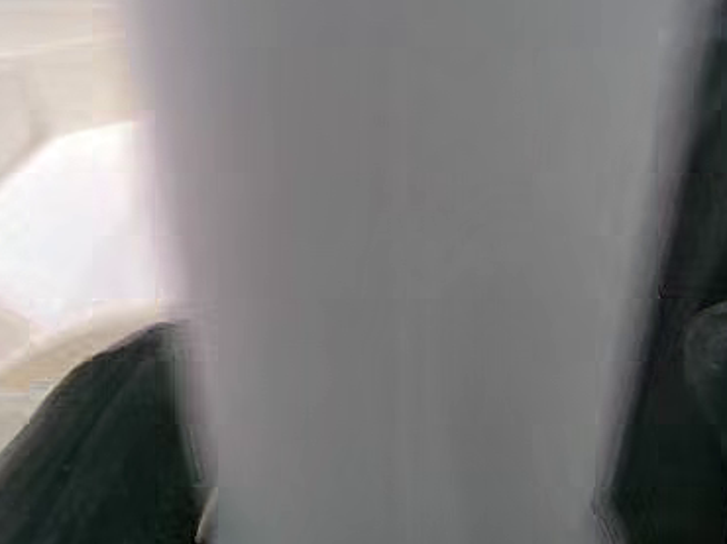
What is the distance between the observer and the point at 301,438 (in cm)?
6.7

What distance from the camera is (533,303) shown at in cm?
6.5

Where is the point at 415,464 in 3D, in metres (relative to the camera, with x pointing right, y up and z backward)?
(0.004, -0.016, -0.065)

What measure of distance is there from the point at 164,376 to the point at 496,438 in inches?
1.15

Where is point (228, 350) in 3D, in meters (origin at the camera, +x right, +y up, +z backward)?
(-0.011, -0.007, -0.068)

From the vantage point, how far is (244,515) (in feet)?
0.237

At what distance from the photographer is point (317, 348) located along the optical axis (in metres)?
0.063

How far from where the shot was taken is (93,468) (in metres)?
0.065

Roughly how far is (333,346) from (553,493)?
2.7 cm

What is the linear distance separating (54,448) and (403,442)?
0.028 meters

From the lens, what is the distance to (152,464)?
6.9cm

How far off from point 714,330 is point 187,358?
0.182 ft

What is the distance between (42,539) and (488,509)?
35 mm

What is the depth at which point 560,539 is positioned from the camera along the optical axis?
2.99 inches

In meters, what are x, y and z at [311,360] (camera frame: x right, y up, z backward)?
(-0.004, -0.007, -0.064)

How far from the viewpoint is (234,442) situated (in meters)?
0.071

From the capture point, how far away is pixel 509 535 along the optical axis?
71 millimetres
